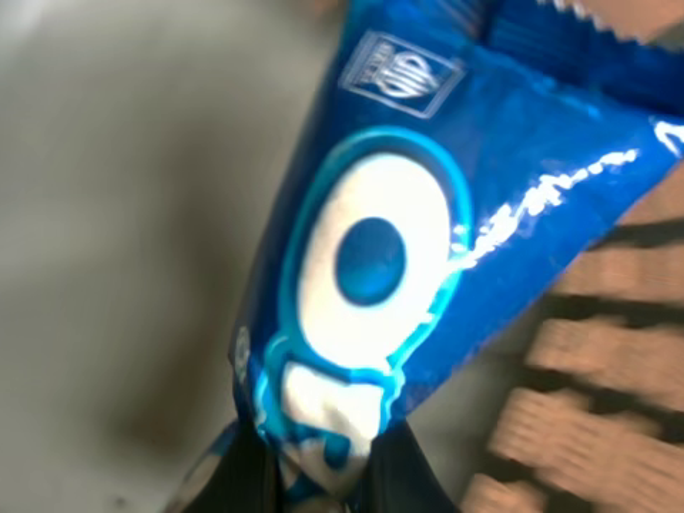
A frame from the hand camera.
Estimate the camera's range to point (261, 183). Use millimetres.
175mm

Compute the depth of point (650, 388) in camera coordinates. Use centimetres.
14.1cm

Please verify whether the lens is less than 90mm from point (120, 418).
No

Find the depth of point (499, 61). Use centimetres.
7.9cm

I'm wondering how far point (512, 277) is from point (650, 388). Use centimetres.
9.7cm

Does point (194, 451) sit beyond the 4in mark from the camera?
Yes

